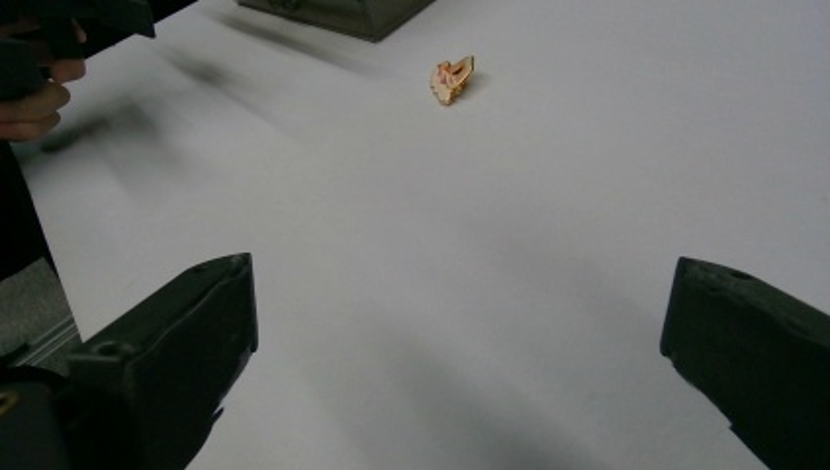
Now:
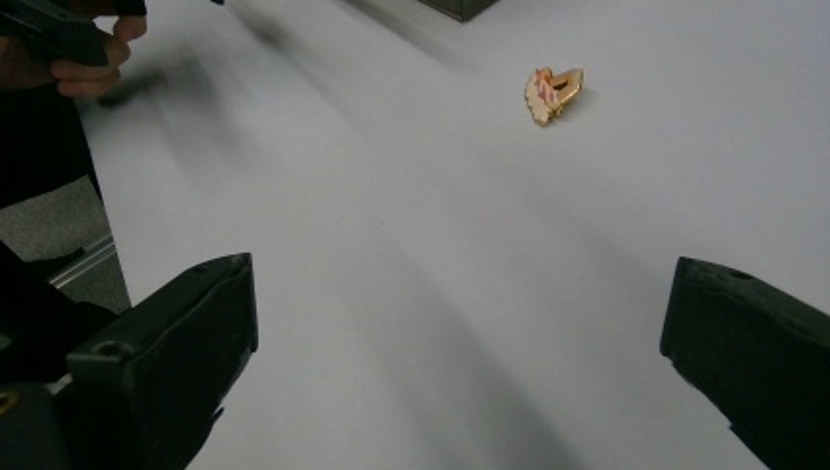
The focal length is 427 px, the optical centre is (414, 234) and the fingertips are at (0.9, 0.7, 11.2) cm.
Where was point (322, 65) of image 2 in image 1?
[253, 91]
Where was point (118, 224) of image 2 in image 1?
[63, 253]
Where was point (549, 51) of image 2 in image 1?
[449, 51]
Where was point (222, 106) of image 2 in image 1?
[164, 137]
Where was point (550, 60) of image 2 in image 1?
[449, 56]
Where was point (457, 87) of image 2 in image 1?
[373, 90]
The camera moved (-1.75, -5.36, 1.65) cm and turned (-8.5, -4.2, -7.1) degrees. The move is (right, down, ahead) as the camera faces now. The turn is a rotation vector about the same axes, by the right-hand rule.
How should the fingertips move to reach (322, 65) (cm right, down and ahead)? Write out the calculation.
Same point in image 1: (253, 91)
Lens distortion: small
Corrected for the turn = (253, 91) rotated by (8.5, 4.2, 7.1) degrees = (302, 3)
Disparity in y = 3 - 65 = -62 px
Pixels from centre = 3 - 234 = -231 px
Depth = (focal length * move down - pixels from centre * move ahead) / disparity = (427 * (-5.36) - (-231) * 1.65) / (-62) = (-2288.72 - (-381.15)) / (-62) = -1907.57 / (-62) = 30.8 cm
Right of the camera = (x - centre x) * depth / focal length = (322 - 414) * 30.8 / 427 = -6.6 cm
Down from the camera = (y - centre y) * depth / focal length = (65 - 234) * 30.8 / 427 = -12.2 cm
Offset = (right, down, depth) - fingertips = (-6.6, -12.2, 30.8) - (0.9, 0.7, 11.2) = (-7.5, -12.9, 19.6) cm
Between the fingers? no
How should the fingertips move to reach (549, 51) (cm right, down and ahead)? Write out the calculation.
Same point in image 1: (449, 51)
Lens distortion: small
Corrected for the turn = (449, 51) rotated by (8.5, 4.2, 7.1) degrees = (514, -24)
Disparity in y = -24 - 51 = -75 px
Pixels from centre = -24 - 234 = -258 px
Depth = (focal length * move down - pixels from centre * move ahead) / disparity = (427 * (-5.36) - (-258) * 1.65) / (-75) = (-2288.72 - (-425.7)) / (-75) = -1863.02 / (-75) = 24.8 cm
Right of the camera = (x - centre x) * depth / focal length = (549 - 414) * 24.8 / 427 = 7.8 cm
Down from the camera = (y - centre y) * depth / focal length = (51 - 234) * 24.8 / 427 = -10.6 cm
Offset = (right, down, depth) - fingertips = (7.8, -10.6, 24.8) - (0.9, 0.7, 11.2) = (6.9, -11.3, 13.6) cm
Between the fingers? no
